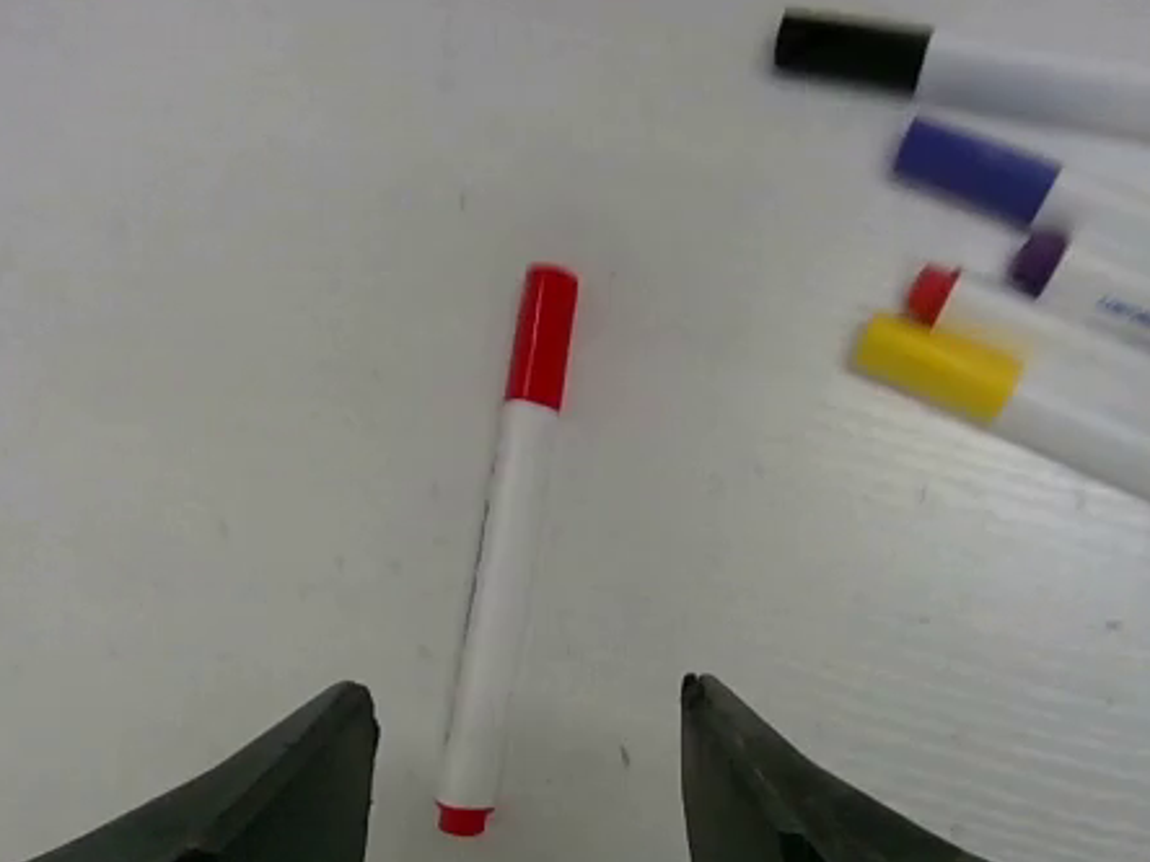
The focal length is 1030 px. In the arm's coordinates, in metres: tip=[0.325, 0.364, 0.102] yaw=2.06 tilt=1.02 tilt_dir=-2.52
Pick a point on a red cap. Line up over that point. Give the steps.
Red cap: pixel (552, 288)
Where the gripper would land: (609, 701)
Error right in the image ~ -0.008 m
Error up in the image ~ 0.087 m
Image right, in the arm's axes = (cos(yaw), sin(yaw)) = (cos(2.06), sin(2.06)) = (-0.470, 0.883)
Image up, in the arm's axes = (-sin(yaw), cos(yaw)) = (-0.883, -0.470)
Move = error right * image right + error up * image up = -0.008 * (-0.470, 0.883) + 0.087 * (-0.883, -0.470) = (-0.073, -0.048) m
Target = tip + move = (0.325, 0.364) + (-0.073, -0.048) = (0.252, 0.316) m
Length of the move = sqrt((-0.073)**2 + (-0.048)**2) = 0.087 m
Already lined up (within 0.02 m)? 0.087 >= 0.02, so no
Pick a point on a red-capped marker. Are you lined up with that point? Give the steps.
Red-capped marker: pixel (537, 379)
Where the gripper would land: (609, 701)
Error right in the image ~ -0.013 m
Error up in the image ~ 0.068 m
Image right, in the arm's axes = (cos(yaw), sin(yaw)) = (cos(2.06), sin(2.06)) = (-0.470, 0.883)
Image up, in the arm's axes = (-sin(yaw), cos(yaw)) = (-0.883, -0.470)
Move = error right * image right + error up * image up = -0.013 * (-0.470, 0.883) + 0.068 * (-0.883, -0.470) = (-0.054, -0.043) m
Target = tip + move = (0.325, 0.364) + (-0.054, -0.043) = (0.271, 0.321) m
Length of the move = sqrt((-0.054)**2 + (-0.043)**2) = 0.069 m
Lined up (within 0.02 m)? 0.069 >= 0.02, so no
